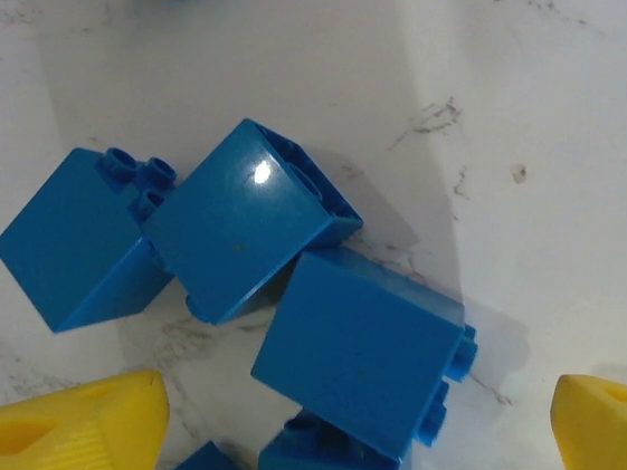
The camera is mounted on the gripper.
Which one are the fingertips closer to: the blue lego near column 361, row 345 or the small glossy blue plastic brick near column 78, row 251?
closer: the blue lego
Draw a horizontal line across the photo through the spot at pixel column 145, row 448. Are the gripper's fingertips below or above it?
above
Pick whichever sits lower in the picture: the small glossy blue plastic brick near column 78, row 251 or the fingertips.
the fingertips
